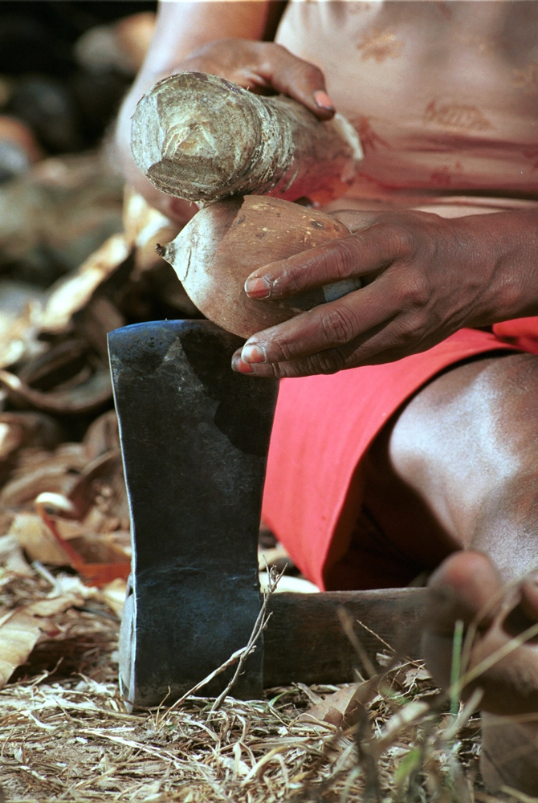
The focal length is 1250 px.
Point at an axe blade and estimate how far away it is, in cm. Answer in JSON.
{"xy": [189, 507], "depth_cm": 64.4}
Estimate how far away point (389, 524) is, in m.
0.770
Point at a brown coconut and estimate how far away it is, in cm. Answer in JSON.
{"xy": [246, 251], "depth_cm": 57.5}
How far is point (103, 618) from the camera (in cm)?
79.7
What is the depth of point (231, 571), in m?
0.658
